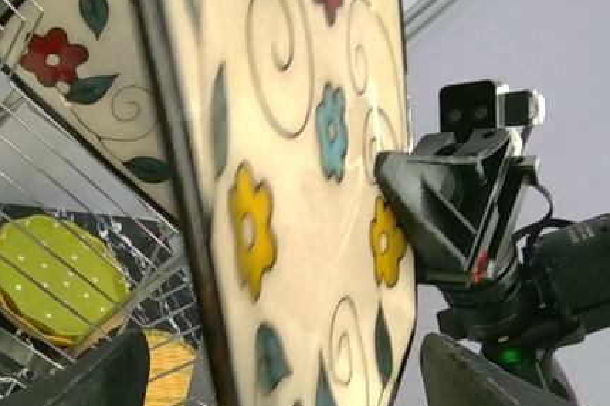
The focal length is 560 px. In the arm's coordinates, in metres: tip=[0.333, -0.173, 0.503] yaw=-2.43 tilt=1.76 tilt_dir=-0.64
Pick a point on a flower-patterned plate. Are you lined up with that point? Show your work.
Flower-patterned plate: pixel (273, 34)
Where the gripper would land, going straight down: (277, 352)
Gap right in the image ≈ -0.055 m
Gap up in the image ≈ 0.050 m
Image right, in the arm's axes = (cos(yaw), sin(yaw)) = (cos(-2.43), sin(-2.43)) = (-0.757, -0.653)
Image up, in the arm's axes = (-sin(yaw), cos(yaw)) = (0.653, -0.757)
Move = gap right × image right + gap up × image up = -0.055 × (-0.757, -0.653) + 0.050 × (0.653, -0.757) = (0.074, -0.002) m
New position = tip + move = (0.333, -0.173) + (0.074, -0.002) = (0.407, -0.175) m
Distance to move = √(0.074² + (-0.002)²) = 0.074 m
Lined up (within 0.02 m)? 0.074 ≥ 0.02, so no
